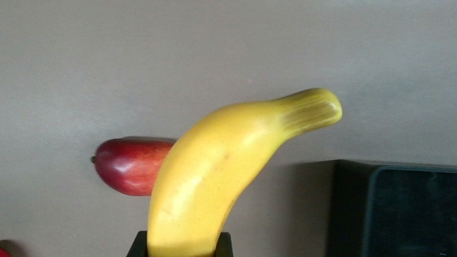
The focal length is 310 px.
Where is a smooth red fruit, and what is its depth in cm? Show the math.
Pixel: (129, 162)
Opposite edges: (130, 195), (134, 138)
Apparent size = sqrt((134 - 130)**2 + (195 - 138)**2) = 57 px
Actual size ~ 6.4 cm
Depth = focal length * actual size / apparent size = 310 * 6.4 / 57 = 34.8 cm
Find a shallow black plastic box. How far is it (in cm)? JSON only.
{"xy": [392, 235], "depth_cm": 40.0}
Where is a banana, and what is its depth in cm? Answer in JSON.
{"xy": [211, 164], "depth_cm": 12.8}
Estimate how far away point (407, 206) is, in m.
0.40
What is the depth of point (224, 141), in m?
0.13
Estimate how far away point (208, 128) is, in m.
0.13
